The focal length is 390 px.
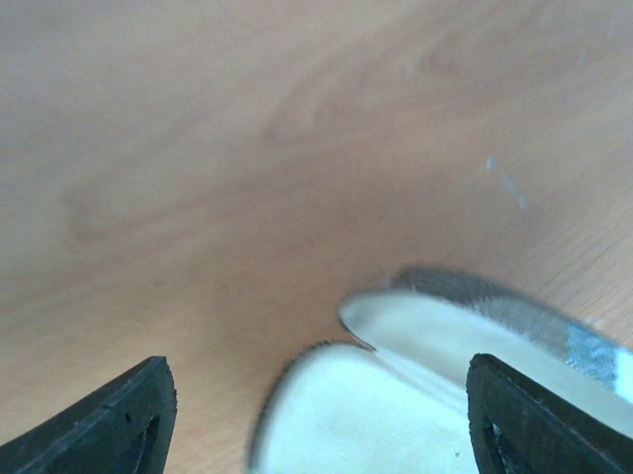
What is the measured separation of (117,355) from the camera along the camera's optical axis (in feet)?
0.50

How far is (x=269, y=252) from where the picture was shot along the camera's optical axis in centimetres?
17.4

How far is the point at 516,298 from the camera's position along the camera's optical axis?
0.20 meters

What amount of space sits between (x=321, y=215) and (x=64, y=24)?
0.473 feet

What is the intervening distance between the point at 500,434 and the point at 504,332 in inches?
4.98

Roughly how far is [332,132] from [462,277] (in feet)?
0.32

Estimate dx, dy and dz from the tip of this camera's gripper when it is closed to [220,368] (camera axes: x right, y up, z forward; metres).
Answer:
(-0.040, -0.020, 0.066)

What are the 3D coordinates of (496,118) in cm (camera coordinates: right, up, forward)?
(10.2, 6.7, 21.5)

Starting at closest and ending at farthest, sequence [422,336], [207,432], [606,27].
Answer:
[207,432]
[422,336]
[606,27]

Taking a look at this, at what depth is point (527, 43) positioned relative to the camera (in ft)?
0.75

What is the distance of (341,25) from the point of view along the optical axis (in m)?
0.20

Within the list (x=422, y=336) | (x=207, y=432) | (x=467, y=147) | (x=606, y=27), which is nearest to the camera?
(x=207, y=432)

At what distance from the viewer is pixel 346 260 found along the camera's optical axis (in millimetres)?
182

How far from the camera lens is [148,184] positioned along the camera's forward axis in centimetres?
16.8

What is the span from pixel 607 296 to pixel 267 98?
211mm

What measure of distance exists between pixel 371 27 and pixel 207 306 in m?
0.17

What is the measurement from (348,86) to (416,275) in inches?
3.99

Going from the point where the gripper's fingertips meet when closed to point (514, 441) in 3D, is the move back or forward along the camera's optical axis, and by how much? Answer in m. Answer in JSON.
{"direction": "back", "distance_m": 0.022}

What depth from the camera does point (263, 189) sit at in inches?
7.04

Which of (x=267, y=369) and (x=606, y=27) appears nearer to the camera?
(x=267, y=369)

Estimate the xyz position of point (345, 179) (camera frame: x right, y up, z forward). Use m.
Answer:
(0.016, 0.029, 0.189)

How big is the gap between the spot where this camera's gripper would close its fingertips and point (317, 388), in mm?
80

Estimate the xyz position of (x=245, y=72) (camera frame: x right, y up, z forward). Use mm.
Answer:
(-33, 80, 187)

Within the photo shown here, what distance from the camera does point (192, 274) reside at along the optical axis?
0.17 m

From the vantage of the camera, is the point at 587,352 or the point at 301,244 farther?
the point at 587,352

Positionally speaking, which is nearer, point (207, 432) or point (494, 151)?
point (207, 432)

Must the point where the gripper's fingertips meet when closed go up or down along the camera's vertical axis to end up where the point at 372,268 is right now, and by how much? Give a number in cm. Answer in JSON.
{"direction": "up", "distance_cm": 2.1}
